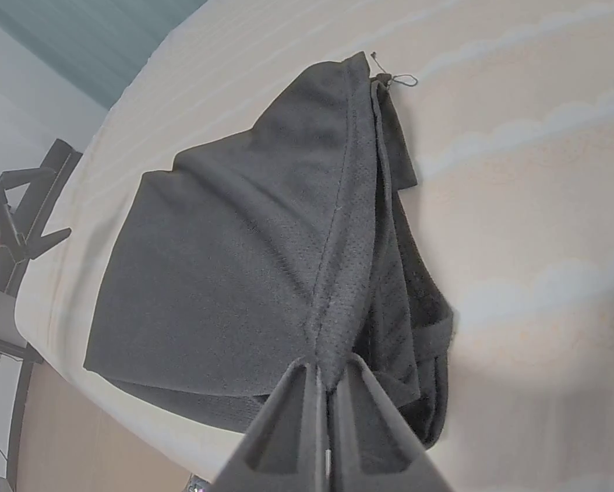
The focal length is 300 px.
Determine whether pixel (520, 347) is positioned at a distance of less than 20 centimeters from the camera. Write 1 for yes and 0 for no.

1

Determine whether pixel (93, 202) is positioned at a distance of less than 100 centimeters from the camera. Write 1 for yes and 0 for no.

1

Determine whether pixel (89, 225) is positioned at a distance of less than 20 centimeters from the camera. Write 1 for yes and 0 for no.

0

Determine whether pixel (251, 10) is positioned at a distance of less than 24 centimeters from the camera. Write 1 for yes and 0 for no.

0

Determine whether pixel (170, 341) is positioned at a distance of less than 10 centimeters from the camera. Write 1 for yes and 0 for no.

0

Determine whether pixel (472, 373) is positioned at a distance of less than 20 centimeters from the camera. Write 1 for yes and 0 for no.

1

